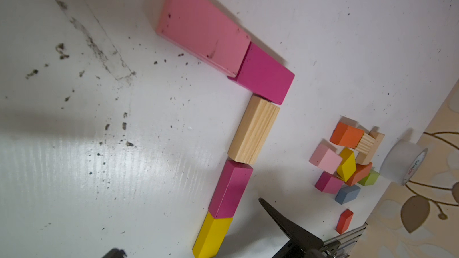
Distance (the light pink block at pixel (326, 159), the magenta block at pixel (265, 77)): 178mm
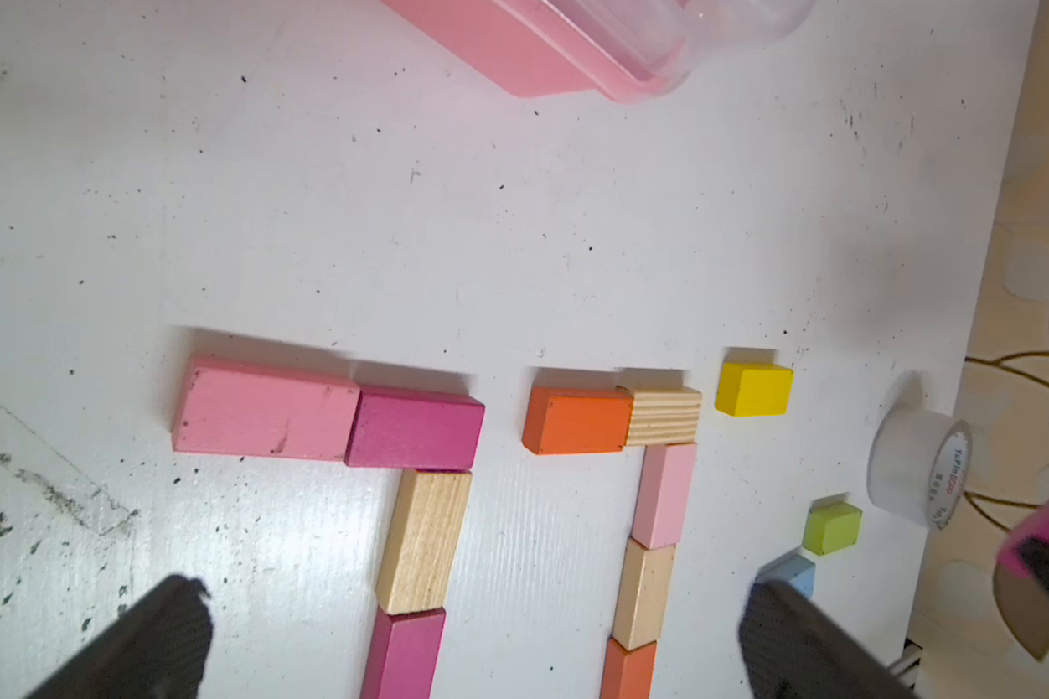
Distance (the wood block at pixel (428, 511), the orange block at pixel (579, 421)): 88mm
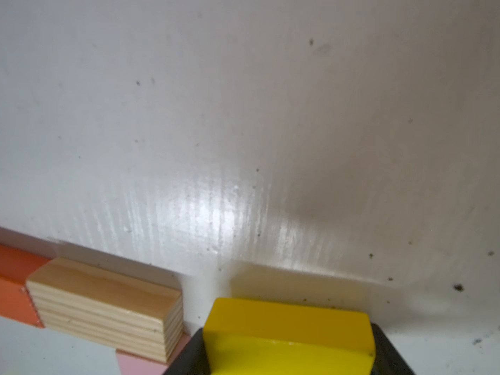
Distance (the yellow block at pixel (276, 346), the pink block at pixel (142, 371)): 80mm
